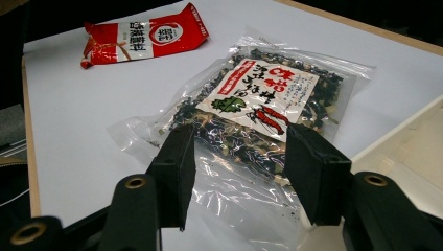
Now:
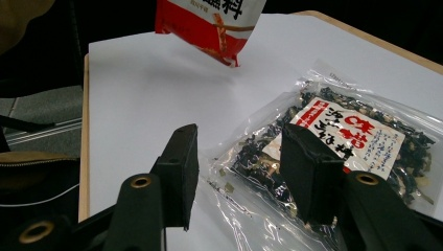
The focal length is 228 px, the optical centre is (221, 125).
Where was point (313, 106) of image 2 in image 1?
[242, 65]
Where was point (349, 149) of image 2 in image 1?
[271, 93]
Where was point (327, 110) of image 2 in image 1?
[254, 67]
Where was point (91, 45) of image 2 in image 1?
[26, 45]
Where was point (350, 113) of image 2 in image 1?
[274, 66]
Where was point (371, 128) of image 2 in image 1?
[291, 75]
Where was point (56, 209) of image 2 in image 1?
[12, 209]
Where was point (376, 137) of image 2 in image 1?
[295, 81]
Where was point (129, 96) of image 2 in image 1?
[70, 86]
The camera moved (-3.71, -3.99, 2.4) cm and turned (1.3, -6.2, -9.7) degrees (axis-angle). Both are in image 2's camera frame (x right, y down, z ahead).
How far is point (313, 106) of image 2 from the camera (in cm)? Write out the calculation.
Match in image 1: (242, 65)
Lens distortion: small
Without the rotation = (242, 65) rotated by (-1.3, 6.2, 9.7) degrees = (277, 76)
Parallax in x = 277 - 313 = -36 px
Pixels from centre = 277 - 221 = 56 px
Depth = (focal length · move right - pixels from centre · move ahead) / parallax = (228 · (-3.71) - 56 · 2.4) / (-36) = (-845.88 - 134.4) / (-36) = -980.28 / (-36) = 27.2 cm
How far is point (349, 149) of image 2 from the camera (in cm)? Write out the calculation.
Match in image 1: (271, 93)
Lens distortion: small
Without the rotation = (271, 93) rotated by (-1.3, 6.2, 9.7) degrees = (302, 109)
Parallax in x = 302 - 349 = -47 px
Pixels from centre = 302 - 221 = 81 px
Depth = (focal length · move right - pixels from centre · move ahead) / parallax = (228 · (-3.71) - 81 · 2.4) / (-47) = (-845.88 - 194.4) / (-47) = -1040.28 / (-47) = 22.1 cm
